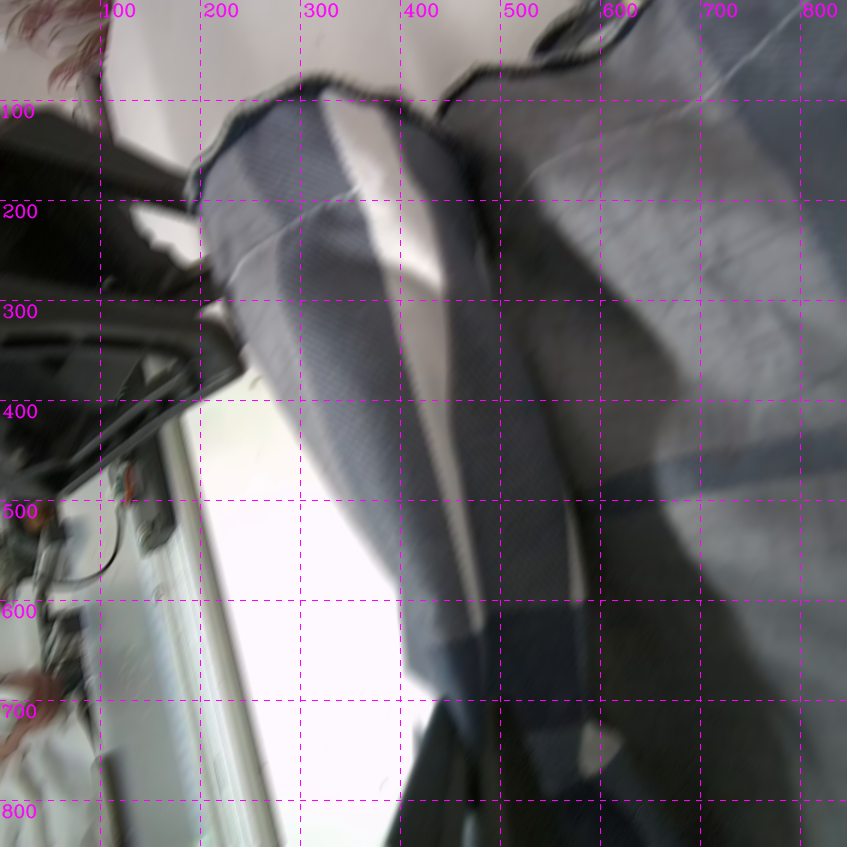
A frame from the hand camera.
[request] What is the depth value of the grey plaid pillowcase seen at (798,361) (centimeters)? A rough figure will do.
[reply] 8
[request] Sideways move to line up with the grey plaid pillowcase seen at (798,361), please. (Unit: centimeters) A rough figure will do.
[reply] 5 right
